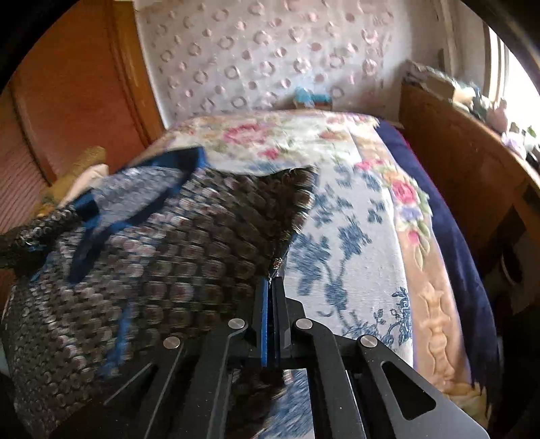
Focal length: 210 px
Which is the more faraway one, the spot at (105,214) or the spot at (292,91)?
spot at (292,91)
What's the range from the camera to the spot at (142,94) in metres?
1.431
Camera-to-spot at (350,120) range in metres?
1.049
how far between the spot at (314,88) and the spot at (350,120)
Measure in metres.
0.762
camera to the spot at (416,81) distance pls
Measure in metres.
1.062
